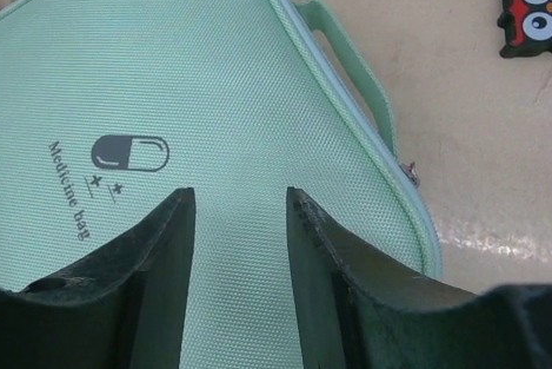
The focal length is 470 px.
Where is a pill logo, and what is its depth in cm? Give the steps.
Location: (117, 152)
Endpoints: (129, 169), (131, 135)
Size in the image = sqrt((131 - 129)^2 + (169 - 135)^2) = 34 px
Real size ≈ 1.6 cm
Depth = focal length * real size / size in the image = 470 * 1.6 / 34 = 22.1 cm
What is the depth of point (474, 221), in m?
0.27
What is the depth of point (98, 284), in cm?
7.3
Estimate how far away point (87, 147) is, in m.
0.22
